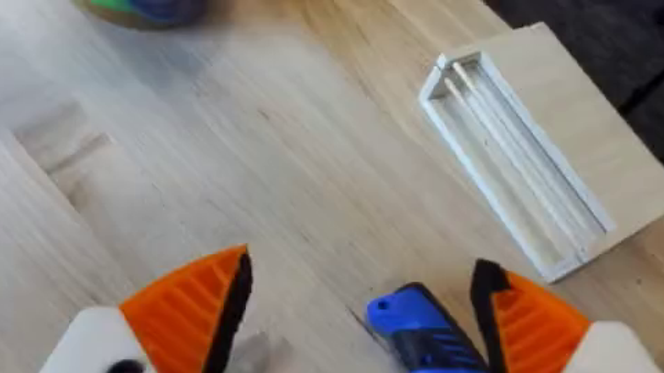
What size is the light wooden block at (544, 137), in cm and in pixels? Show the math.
True span ≈ 18.0 cm
Opposite edges: (477, 43), (619, 242)
Span in the image = sqrt((619 - 477)^2 + (242 - 43)^2) = 244 px
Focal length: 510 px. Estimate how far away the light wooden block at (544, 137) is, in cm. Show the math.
Depth = focal length * true span / span in the image = 510 * 18.0 / 244 = 37.6 cm
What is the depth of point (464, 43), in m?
0.462
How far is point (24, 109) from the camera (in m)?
0.341
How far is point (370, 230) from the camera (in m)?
0.364
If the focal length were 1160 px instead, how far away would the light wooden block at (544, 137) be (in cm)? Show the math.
Depth = focal length * true span / span in the image = 1160 * 18.0 / 244 = 85.6 cm
